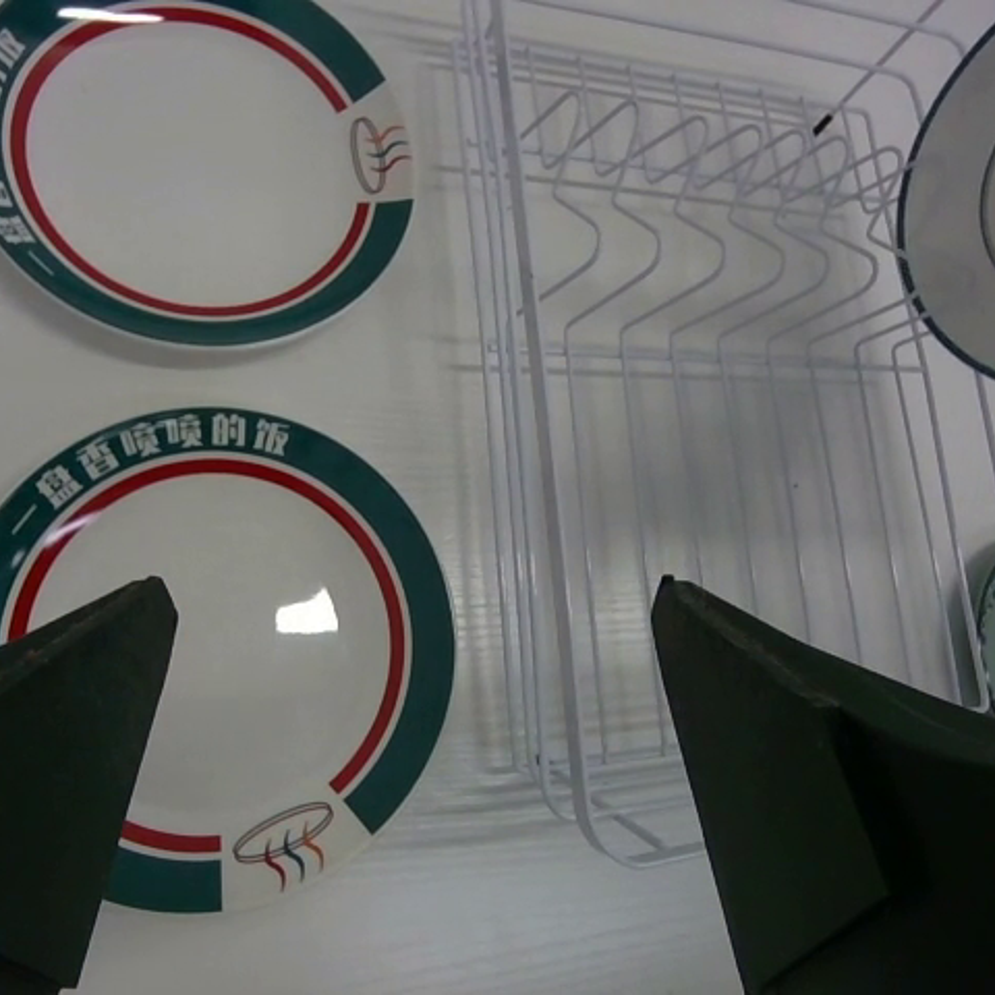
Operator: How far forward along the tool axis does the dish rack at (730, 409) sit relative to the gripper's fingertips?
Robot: Close to 0.243 meters.
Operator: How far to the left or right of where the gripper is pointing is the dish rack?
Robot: 0.167 meters to the right or so.
